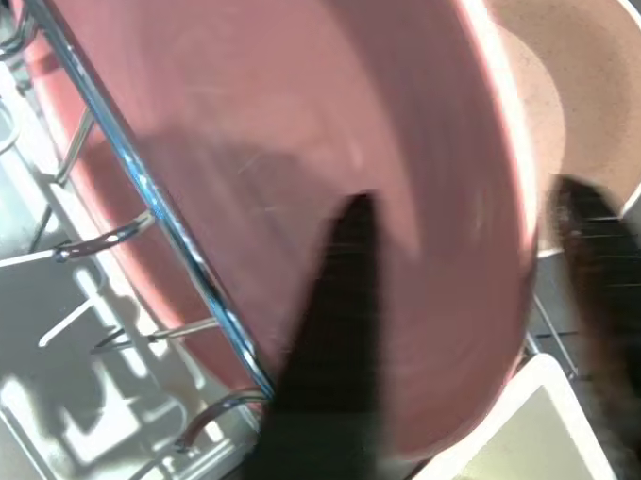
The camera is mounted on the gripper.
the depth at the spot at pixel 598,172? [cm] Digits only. 22.6
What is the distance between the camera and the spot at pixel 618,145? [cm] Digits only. 21.6
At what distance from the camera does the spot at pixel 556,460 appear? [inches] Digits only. 9.5
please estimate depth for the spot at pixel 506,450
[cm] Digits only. 25.0
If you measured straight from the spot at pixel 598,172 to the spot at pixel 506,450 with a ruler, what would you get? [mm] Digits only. 122
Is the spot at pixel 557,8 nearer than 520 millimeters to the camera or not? Yes
